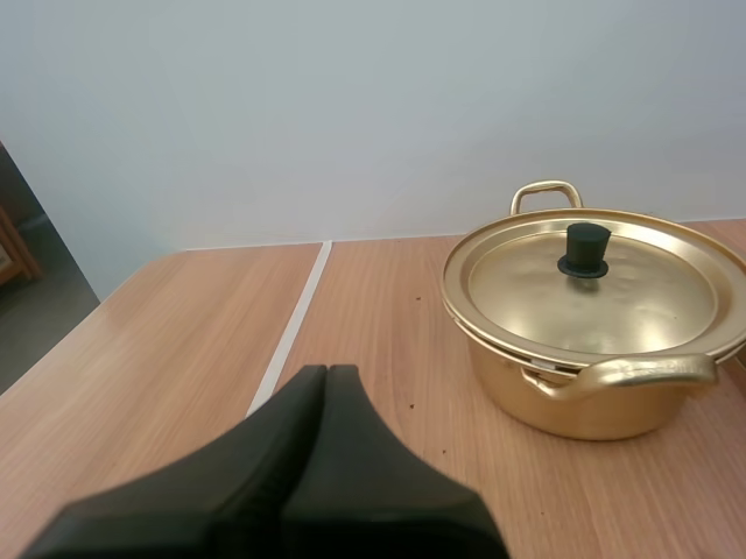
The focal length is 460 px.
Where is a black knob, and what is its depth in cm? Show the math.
Position in the image: (583, 249)
Opposite edges: (579, 279), (593, 223)
Size in pixels = √((593 − 579)² + (279 − 223)²) = 58 px
Real size ≈ 3.3 cm
Depth = focal length × real size ÷ size in pixels = 460 × 3.3 ÷ 58 = 26.2 cm
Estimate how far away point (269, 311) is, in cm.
41.1
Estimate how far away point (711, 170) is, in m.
0.425
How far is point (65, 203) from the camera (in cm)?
53.9
